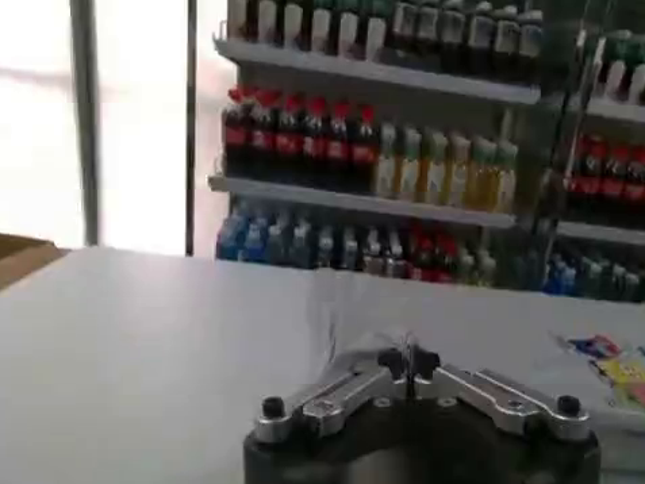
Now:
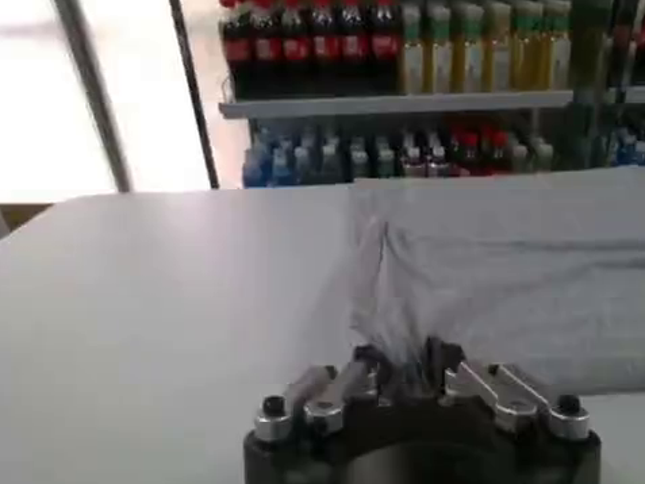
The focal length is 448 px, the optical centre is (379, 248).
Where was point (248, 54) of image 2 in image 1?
[244, 140]
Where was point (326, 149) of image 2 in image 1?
[297, 231]
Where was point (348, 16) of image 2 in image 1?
[335, 125]
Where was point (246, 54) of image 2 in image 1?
[242, 140]
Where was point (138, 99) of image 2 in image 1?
[129, 154]
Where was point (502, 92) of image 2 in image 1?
[456, 208]
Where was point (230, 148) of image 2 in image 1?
[210, 215]
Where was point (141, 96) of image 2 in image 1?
[132, 152]
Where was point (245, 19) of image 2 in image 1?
[247, 111]
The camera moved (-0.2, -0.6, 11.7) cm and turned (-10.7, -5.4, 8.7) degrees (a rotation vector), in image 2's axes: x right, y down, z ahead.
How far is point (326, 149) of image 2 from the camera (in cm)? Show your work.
In image 1: (297, 231)
Lens distortion: small
With the camera's turn undone = (297, 231) rotated by (10.7, 5.4, -8.7) degrees = (331, 156)
Parallax in y = 156 - 149 = 7 px, too small to triangulate
Depth by eye ~ 114.9 cm
